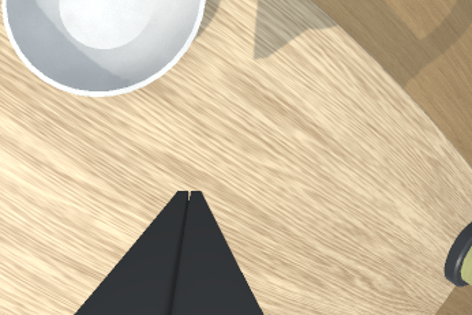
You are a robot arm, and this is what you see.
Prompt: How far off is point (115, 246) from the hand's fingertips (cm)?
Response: around 15.7 centimetres

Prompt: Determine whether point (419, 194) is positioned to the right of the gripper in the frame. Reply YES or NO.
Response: YES

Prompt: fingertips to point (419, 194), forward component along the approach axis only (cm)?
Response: around 17.4 centimetres

